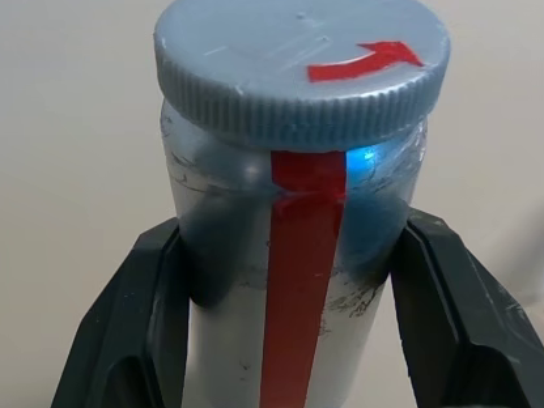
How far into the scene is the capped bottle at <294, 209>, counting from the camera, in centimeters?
8.7 cm
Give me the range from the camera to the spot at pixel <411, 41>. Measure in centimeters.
8.6 cm
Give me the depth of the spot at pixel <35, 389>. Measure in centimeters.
18.2 cm
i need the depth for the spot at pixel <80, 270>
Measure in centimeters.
22.2 cm
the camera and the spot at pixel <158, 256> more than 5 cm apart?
yep
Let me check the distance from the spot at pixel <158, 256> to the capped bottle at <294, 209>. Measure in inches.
1.2 in
